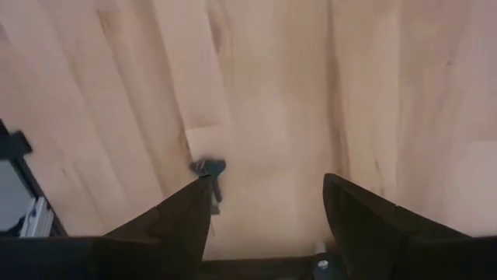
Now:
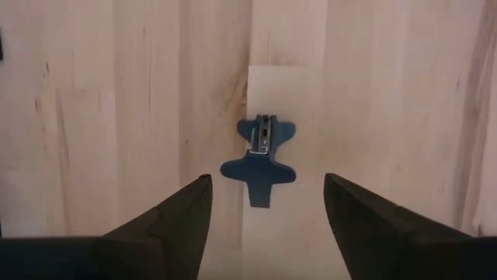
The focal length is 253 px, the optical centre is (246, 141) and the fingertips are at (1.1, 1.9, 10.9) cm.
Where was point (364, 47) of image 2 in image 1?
[253, 107]
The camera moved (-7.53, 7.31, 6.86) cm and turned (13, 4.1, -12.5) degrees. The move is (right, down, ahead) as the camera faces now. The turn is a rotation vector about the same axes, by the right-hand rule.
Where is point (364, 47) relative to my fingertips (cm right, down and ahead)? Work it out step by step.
Match in image 1: (253, 107)
Lens distortion: small
With the camera's turn undone = (253, 107) rotated by (-13, -4.1, 12.5) degrees = (236, 165)
Disparity in x = 236 - 364 = -128 px
Pixels from centre = 236 - 246 = -10 px
Depth = (focal length · move right - pixels from centre · move ahead) / disparity = (253 · (-7.53) - (-10) · 6.86) / (-128) = (-1905.09 - (-68.6)) / (-128) = -1836.49 / (-128) = 14.3 cm
Right of the camera = (x - centre x) · depth / focal length = (364 - 246) · 14.3 / 253 = 6.7 cm
Down from the camera = (y - centre y) · depth / focal length = (47 - 141) · 14.3 / 253 = -5.3 cm
Offset = (right, down, depth) - fingertips = (6.7, -5.3, 14.3) - (1.1, 1.9, 10.9) = (5.6, -7.2, 3.4) cm
Would closing now pinch that exact spot? no
